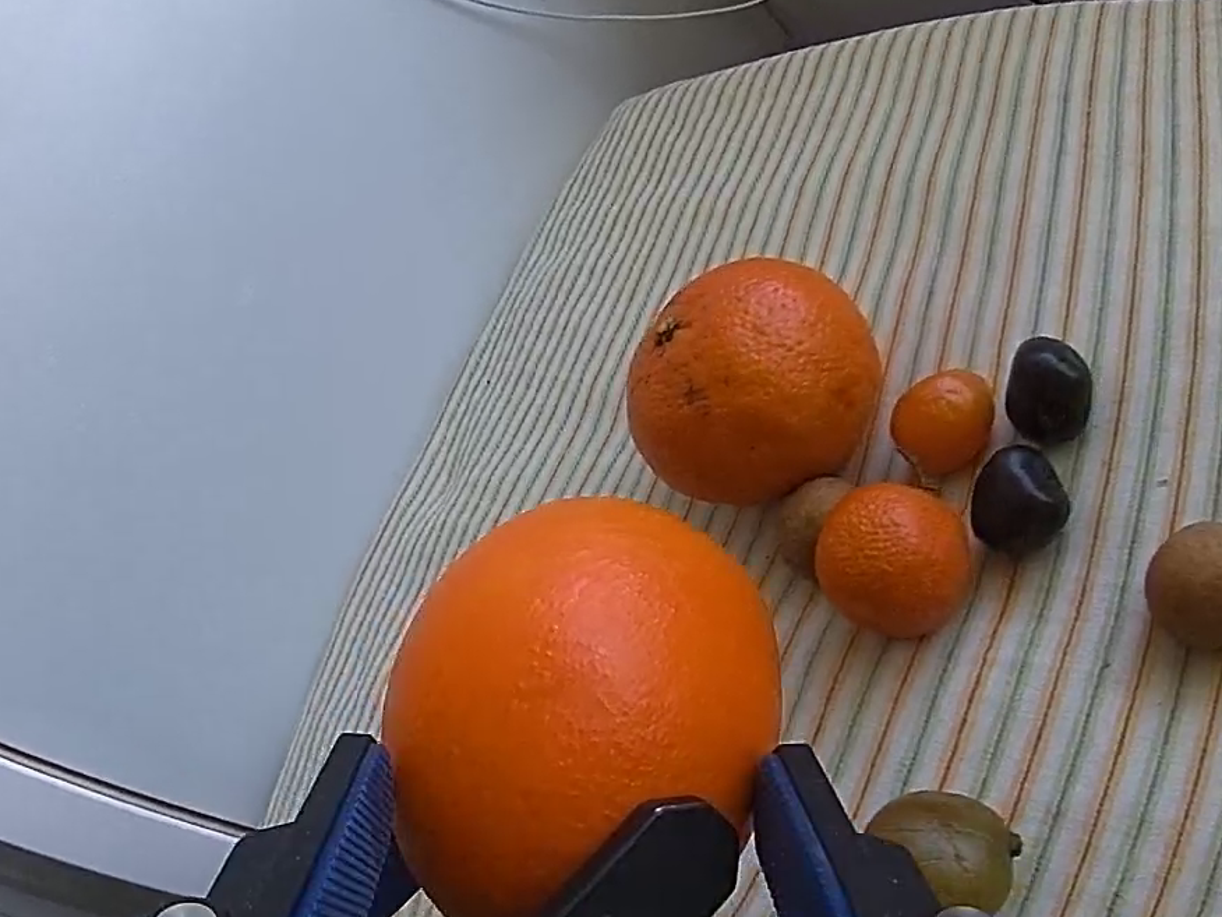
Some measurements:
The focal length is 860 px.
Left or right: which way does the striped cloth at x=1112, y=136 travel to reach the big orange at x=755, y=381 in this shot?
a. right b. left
b
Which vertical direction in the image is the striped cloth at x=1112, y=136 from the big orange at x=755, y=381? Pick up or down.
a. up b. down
a
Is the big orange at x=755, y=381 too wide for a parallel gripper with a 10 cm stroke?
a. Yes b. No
b
